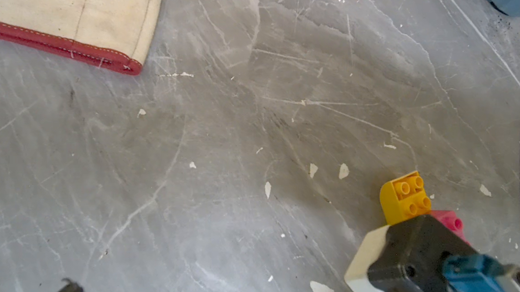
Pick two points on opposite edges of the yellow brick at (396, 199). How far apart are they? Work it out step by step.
Real span ≈ 3.7 cm
Opposite edges: (380, 204), (425, 191)
Span in pixels = √((425 − 380)² + (204 − 191)²) = 47 px
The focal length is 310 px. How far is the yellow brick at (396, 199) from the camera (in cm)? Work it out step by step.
Depth = focal length × real span ÷ span in pixels = 310 × 3.7 ÷ 47 = 24.4 cm
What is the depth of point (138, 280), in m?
0.191
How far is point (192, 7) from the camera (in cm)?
24.5
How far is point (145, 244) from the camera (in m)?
0.197
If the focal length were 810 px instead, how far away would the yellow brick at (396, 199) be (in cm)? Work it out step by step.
Depth = focal length × real span ÷ span in pixels = 810 × 3.7 ÷ 47 = 63.8 cm
